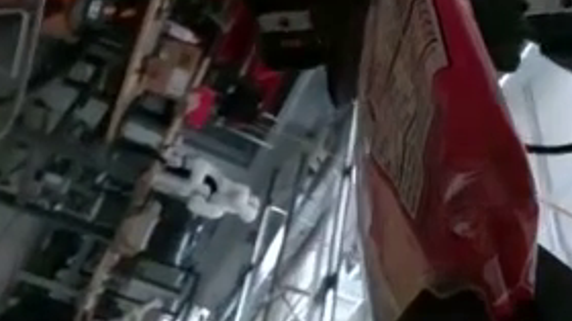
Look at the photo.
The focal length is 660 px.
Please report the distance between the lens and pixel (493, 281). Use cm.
Roughly 8.2 centimeters.
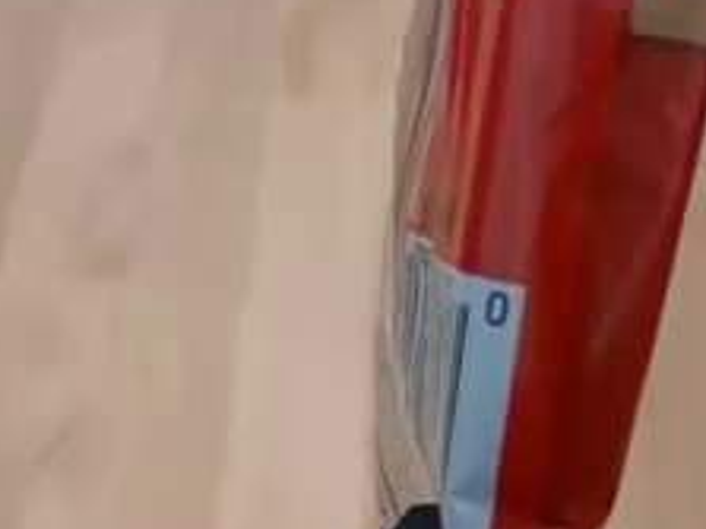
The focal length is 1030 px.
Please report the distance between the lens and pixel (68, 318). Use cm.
Roughly 36.9 centimeters.
